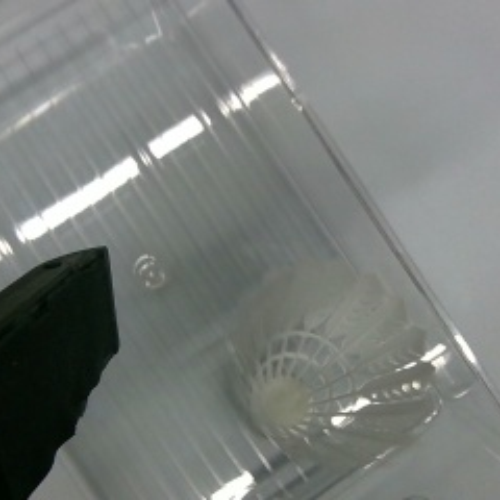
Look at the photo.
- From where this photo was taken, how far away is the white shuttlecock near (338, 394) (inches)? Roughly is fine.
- 8 in from the camera.
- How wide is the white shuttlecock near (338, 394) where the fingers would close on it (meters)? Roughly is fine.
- Around 0.09 m, I'd say.
